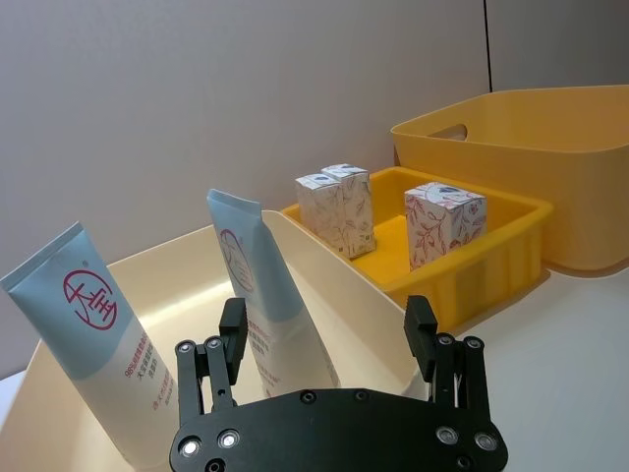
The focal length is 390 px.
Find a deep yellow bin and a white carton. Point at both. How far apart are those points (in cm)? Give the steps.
Deep yellow bin: pixel (575, 159), depth ≈ 28.9 cm
White carton: pixel (446, 215), depth ≈ 29.0 cm
Offset across the image ≈ 10.7 cm
Depth offset = 29.0 − 28.9 = 0.1 cm
Straight-line distance = √(offset across the image² + depth offset²) = √(10.7² + 0.1²) = 10.7 cm
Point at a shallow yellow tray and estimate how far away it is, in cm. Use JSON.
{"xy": [175, 284], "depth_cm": 46.4}
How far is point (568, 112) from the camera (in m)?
0.481
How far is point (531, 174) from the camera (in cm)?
32.8
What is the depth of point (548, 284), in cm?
34.1
